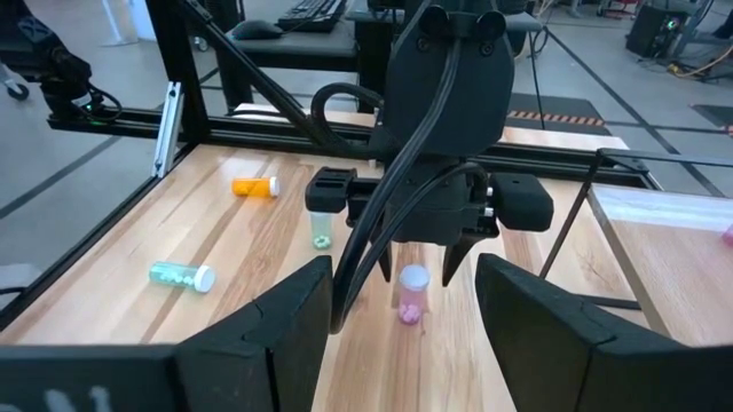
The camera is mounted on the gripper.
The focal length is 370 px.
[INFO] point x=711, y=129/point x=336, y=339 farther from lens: point x=711, y=129
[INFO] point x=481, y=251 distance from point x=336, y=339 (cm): 21.2
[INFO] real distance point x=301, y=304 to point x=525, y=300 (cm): 4.6
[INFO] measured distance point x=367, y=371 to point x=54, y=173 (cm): 239.8
